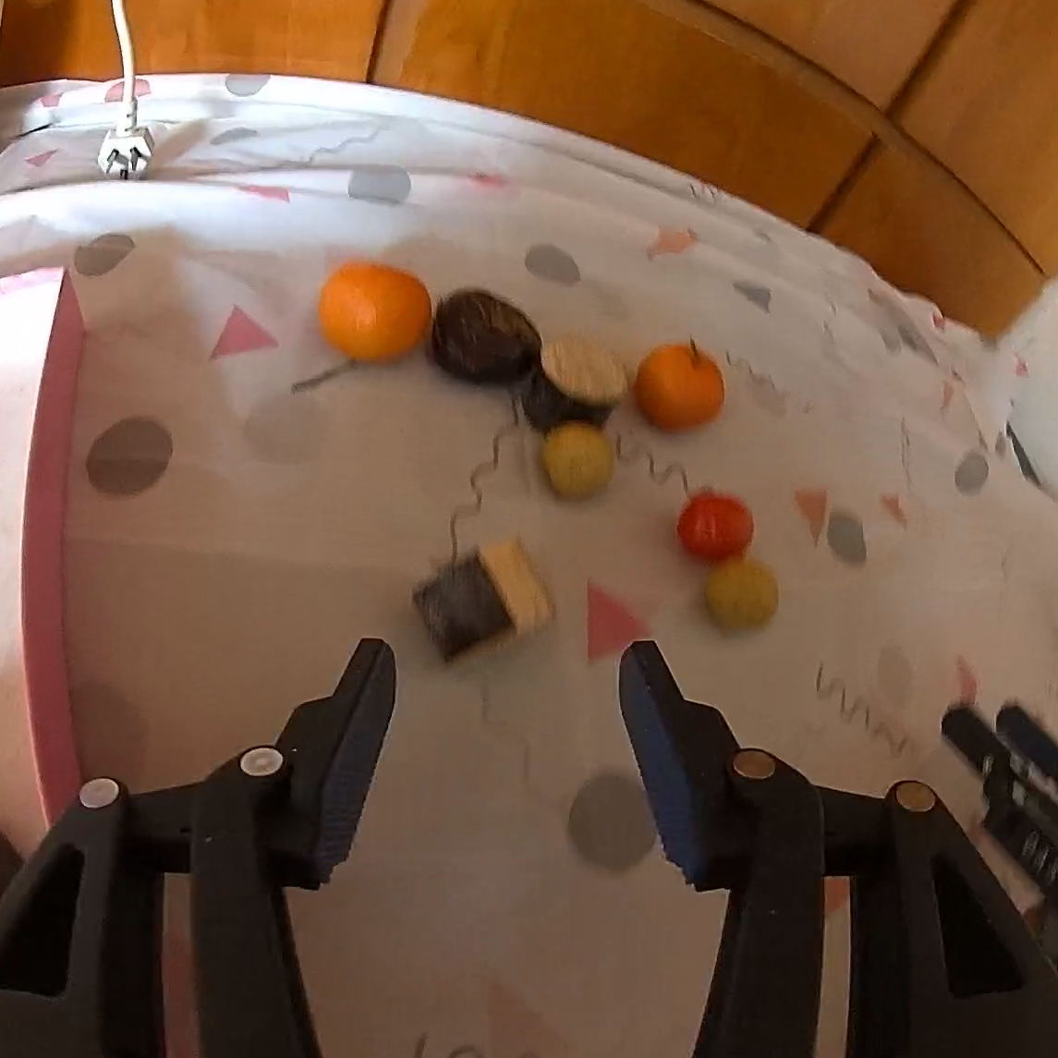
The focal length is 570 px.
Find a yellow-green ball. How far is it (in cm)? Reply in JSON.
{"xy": [577, 461], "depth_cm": 19.2}
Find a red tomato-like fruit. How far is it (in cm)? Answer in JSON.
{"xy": [714, 528], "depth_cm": 19.4}
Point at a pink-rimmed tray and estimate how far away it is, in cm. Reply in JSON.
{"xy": [49, 507], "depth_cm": 11.8}
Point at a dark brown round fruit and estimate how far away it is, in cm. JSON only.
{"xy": [485, 334], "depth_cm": 20.7}
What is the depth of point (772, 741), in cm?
17.5
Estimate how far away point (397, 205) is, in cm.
24.7
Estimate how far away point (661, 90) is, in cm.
32.0
